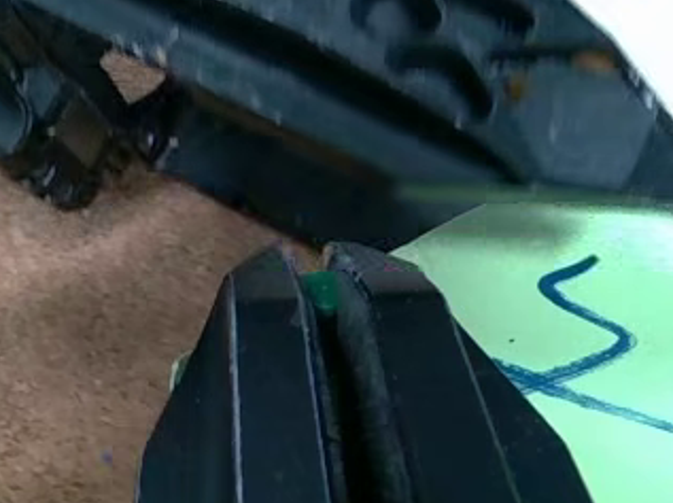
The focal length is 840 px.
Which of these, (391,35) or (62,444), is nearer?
(391,35)

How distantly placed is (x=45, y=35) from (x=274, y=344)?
0.049 metres

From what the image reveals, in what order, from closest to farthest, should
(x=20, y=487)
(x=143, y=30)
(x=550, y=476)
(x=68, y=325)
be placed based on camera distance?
(x=550, y=476) < (x=143, y=30) < (x=20, y=487) < (x=68, y=325)

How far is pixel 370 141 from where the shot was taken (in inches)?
3.68

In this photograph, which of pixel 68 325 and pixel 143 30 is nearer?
pixel 143 30

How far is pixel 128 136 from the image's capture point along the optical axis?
0.421ft

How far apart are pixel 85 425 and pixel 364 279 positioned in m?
0.090

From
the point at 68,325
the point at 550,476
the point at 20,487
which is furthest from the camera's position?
the point at 68,325

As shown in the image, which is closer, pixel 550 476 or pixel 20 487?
pixel 550 476

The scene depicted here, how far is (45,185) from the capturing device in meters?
0.120

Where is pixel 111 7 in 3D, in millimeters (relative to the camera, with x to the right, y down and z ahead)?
(-25, -28, 91)

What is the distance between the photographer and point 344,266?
0.085 meters

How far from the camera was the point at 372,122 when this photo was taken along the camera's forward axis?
0.094 metres

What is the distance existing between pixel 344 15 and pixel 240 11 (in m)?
0.011

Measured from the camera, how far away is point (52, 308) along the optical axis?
0.533ft

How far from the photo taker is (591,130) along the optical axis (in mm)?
99

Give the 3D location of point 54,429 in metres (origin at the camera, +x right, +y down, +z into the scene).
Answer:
(-0.052, 0.033, 0.148)

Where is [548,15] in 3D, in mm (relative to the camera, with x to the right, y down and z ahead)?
(23, -26, 97)

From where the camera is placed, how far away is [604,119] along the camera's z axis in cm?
9.9

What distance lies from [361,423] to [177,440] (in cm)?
1.6

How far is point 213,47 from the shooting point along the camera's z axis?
92mm
